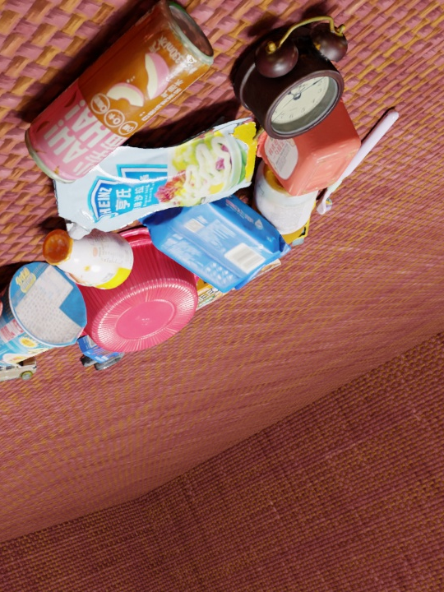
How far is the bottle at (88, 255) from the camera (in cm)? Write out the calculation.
Edges: (42, 251), (133, 263)
Physical span ≈ 9.4 cm
Span in the image = √((133 - 42)² + (263 - 251)²) = 92 px
Focal length ≈ 750 px
Distance = focal length × physical span / span in the image = 750 × 9.4 / 92 = 76.6 cm
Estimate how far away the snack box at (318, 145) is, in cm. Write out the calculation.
Edges: (273, 174), (357, 133)
Physical span ≈ 9.0 cm
Span in the image = √((357 - 273)² + (174 - 133)²) = 93 px
Distance = focal length × physical span / span in the image = 750 × 9.0 / 93 = 72.6 cm
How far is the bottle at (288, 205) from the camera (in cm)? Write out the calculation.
Edges: (253, 186), (310, 217)
Physical span ≈ 7.4 cm
Span in the image = √((310 - 253)² + (217 - 186)²) = 65 px
Distance = focal length × physical span / span in the image = 750 × 7.4 / 65 = 85.4 cm
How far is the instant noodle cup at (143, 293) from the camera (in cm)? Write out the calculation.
Edges: (172, 259), (92, 341)
Physical span ≈ 13.6 cm
Span in the image = √((172 - 92)² + (341 - 259)²) = 115 px
Distance = focal length × physical span / span in the image = 750 × 13.6 / 115 = 88.7 cm
